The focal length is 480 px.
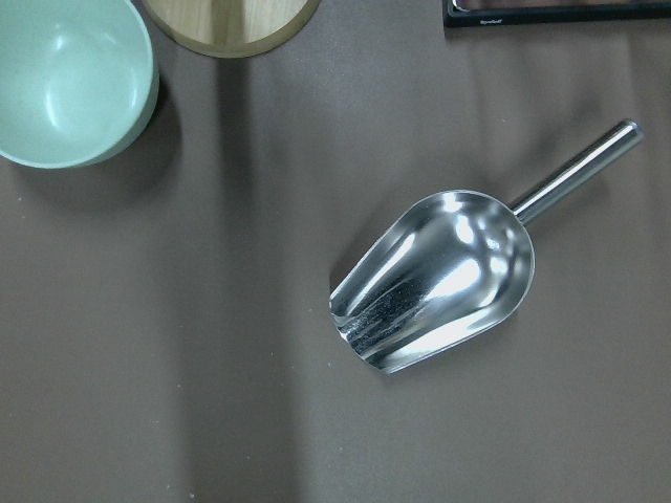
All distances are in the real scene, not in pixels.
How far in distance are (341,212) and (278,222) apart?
48mm

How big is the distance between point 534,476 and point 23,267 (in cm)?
41.5

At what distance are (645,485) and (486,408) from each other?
0.128 metres

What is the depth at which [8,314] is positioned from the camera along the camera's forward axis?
372mm

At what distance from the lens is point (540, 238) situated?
1.180 feet

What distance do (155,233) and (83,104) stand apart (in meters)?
0.111

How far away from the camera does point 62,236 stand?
37.2cm

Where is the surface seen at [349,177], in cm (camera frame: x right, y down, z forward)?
(1.0, -5.5, 36.6)

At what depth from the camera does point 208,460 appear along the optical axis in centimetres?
36.4

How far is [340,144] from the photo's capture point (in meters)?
0.367

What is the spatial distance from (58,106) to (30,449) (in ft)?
0.858

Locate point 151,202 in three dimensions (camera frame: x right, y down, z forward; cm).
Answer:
(-14.2, -3.6, 37.0)

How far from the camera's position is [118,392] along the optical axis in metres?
0.367

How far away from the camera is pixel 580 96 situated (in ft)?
1.187

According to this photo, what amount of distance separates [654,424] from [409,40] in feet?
1.109

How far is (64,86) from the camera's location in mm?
365

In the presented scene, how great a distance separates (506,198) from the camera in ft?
1.189

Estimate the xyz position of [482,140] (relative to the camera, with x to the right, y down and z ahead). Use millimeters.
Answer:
(109, -82, 363)
